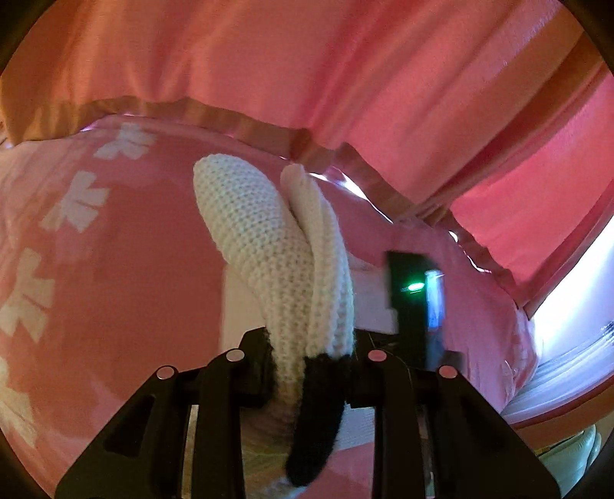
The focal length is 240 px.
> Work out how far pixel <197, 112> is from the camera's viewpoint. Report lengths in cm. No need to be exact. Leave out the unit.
31
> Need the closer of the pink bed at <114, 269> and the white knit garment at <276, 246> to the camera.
white knit garment
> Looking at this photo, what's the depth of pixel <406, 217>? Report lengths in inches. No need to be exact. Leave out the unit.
20
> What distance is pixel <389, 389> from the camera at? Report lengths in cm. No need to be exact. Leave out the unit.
6
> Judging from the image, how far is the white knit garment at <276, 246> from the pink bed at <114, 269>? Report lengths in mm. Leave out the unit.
222
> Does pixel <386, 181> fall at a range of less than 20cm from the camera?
No.
